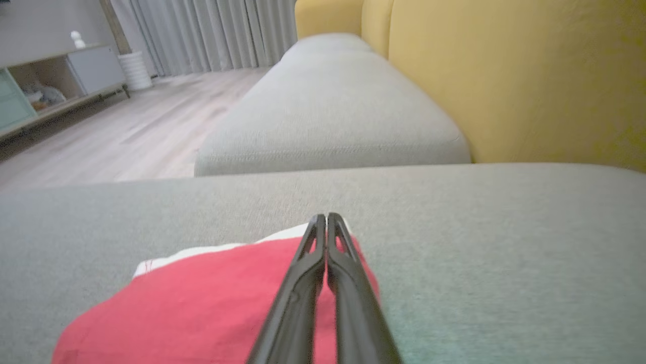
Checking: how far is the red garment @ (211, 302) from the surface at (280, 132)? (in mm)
406 mm.

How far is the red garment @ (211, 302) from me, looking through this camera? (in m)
0.123 m.

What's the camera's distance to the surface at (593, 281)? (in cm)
16.3 cm.

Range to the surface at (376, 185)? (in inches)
11.1 in.

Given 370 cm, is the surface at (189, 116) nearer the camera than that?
Yep.

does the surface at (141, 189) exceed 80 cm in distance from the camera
Nope.

